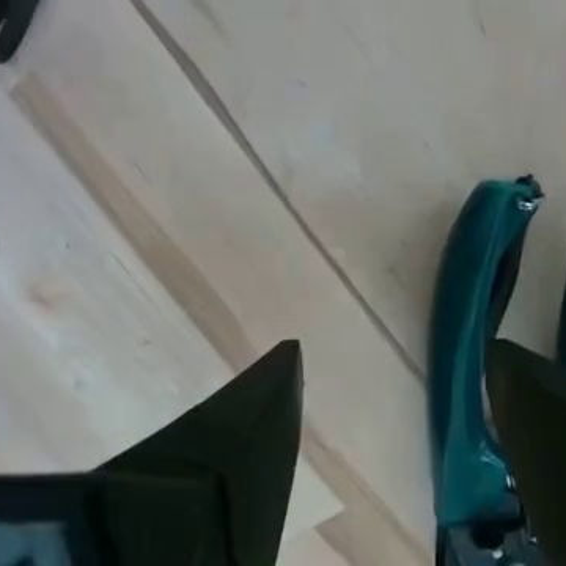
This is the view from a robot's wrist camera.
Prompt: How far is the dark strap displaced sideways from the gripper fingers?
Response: 104 mm to the left

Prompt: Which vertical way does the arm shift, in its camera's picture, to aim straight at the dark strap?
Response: up

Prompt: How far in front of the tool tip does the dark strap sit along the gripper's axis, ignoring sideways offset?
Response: 51 mm

